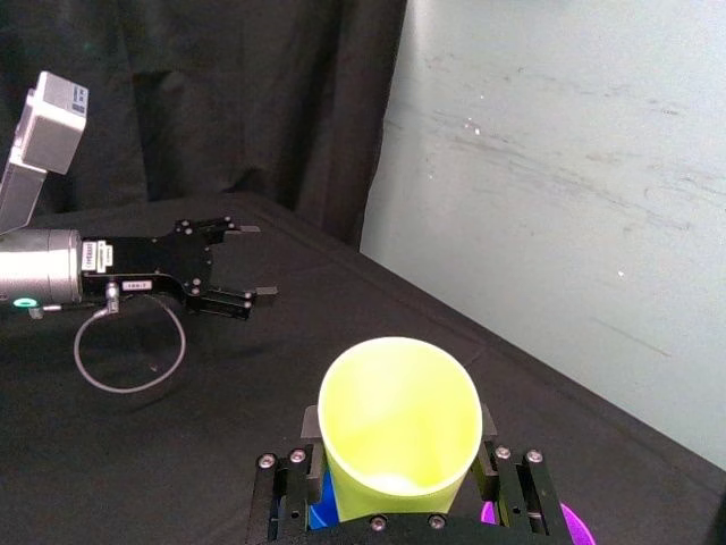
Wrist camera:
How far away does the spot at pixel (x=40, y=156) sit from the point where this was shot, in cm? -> It's 25.4 cm away.
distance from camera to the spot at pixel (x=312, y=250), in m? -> About 0.700 m.
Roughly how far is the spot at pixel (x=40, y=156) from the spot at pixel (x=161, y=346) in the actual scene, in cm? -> Just about 24.7 cm.
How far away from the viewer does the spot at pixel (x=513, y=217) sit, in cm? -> The camera is 79.8 cm from the spot at pixel (x=513, y=217).
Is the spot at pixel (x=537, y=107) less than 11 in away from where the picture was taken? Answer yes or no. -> no
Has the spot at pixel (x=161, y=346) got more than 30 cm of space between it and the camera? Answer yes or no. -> yes
